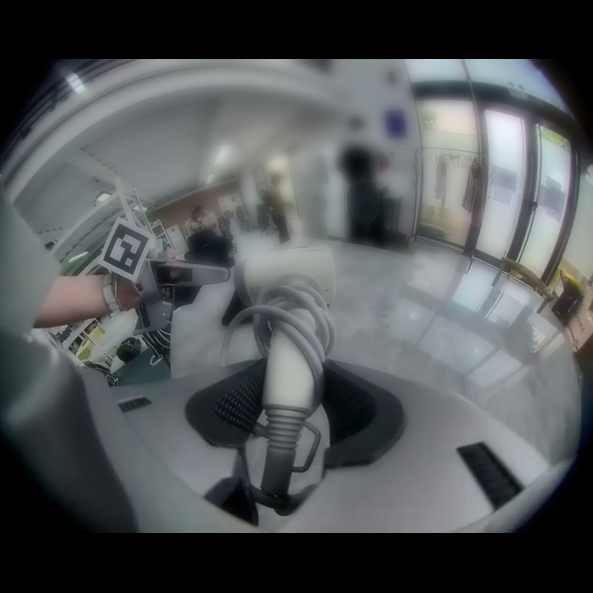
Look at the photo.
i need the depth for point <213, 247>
4.7 ft
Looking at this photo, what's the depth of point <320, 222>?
9.1 ft
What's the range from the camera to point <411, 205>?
5.2 ft
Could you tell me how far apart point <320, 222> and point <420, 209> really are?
6.2 ft
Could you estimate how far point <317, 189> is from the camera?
7.7 ft
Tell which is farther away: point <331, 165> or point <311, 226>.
Point <311, 226>
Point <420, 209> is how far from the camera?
5.4 ft
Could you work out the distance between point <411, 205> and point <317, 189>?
5.6 ft
